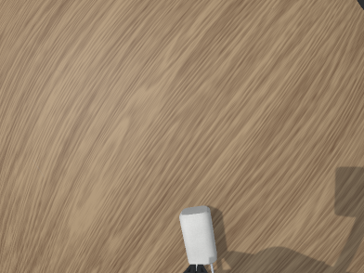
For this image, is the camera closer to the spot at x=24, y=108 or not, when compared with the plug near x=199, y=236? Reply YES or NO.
NO.
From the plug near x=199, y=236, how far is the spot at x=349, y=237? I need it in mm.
152
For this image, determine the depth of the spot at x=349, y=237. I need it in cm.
16.6
